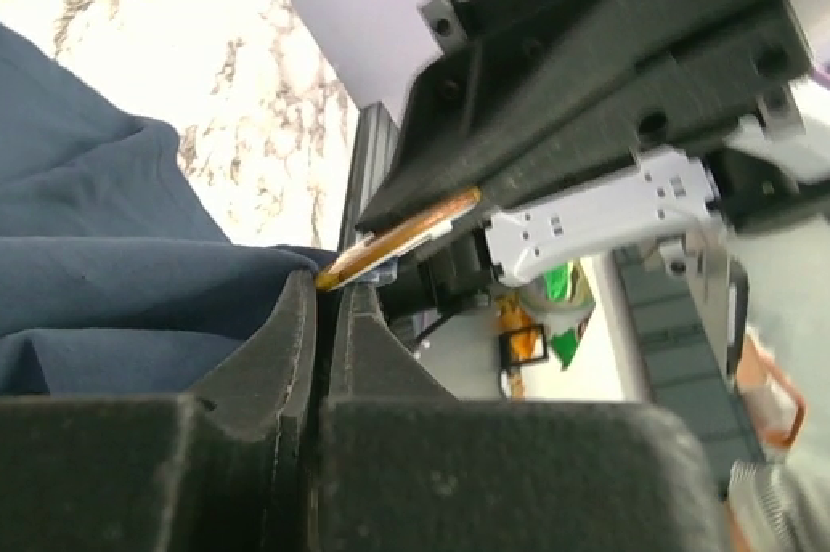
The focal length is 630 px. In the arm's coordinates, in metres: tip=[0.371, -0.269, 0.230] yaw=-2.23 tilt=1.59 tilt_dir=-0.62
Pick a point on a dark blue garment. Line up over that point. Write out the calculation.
Dark blue garment: pixel (34, 251)
Spot straight below the gripper: (171, 343)
Error right in the picture ≈ -0.036 m
Error up in the picture ≈ 0.015 m
Picture right, in the arm's axes = (cos(yaw), sin(yaw)) = (cos(-2.23), sin(-2.23)) = (-0.612, -0.790)
Picture up, in the arm's axes = (-sin(yaw), cos(yaw)) = (0.790, -0.612)
Move = error right × picture right + error up × picture up = -0.036 × (-0.612, -0.790) + 0.015 × (0.790, -0.612) = (0.034, 0.019) m
Target = tip + move = (0.371, -0.269) + (0.034, 0.019) = (0.405, -0.250) m
Length of the move = √(0.034² + 0.019²) = 0.039 m
Lined up already (within 0.02 m)? 0.039 ≥ 0.02, so no
